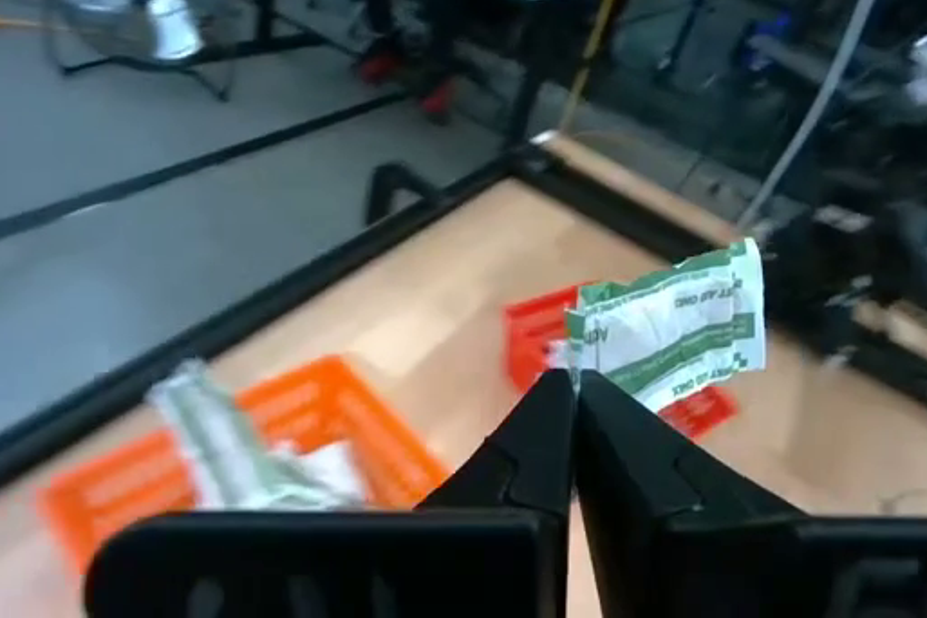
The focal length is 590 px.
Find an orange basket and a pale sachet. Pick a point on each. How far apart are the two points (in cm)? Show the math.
Orange basket: at (315, 407), depth ~ 36.6 cm
Pale sachet: at (667, 329), depth ~ 13.2 cm
Offset across the image ~ 17.2 cm
Depth offset = 36.6 - 13.2 = 23.4 cm
Straight-line distance = sqrt(offset across the image**2 + depth offset**2) = sqrt(17.2**2 + 23.4**2) = 29.0 cm
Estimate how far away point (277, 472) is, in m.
0.33
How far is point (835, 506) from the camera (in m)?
0.47
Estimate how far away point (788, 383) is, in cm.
58.0
